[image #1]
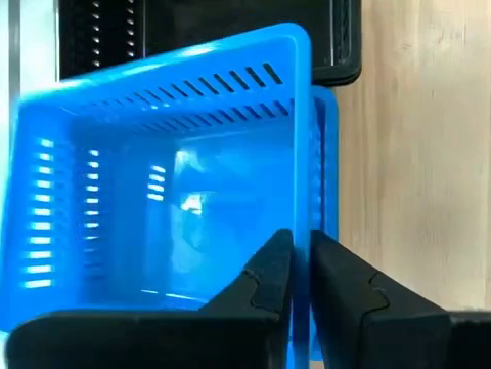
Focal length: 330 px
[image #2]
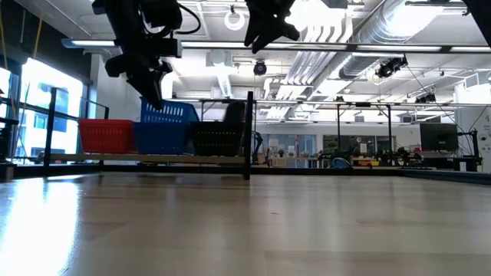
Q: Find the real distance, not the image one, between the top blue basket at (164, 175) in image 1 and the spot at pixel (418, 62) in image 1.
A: 18.4 centimeters
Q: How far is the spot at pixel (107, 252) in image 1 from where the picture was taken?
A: 20.3 centimeters
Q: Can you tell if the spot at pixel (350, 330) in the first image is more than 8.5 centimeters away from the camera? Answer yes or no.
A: No
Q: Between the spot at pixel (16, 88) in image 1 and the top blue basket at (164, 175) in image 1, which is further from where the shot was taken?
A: The spot at pixel (16, 88) in image 1
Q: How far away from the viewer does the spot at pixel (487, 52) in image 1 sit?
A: 20.3 centimeters
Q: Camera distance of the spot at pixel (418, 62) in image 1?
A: 21.9 centimeters
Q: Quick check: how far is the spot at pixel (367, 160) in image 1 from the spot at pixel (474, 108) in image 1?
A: 7.6 centimeters
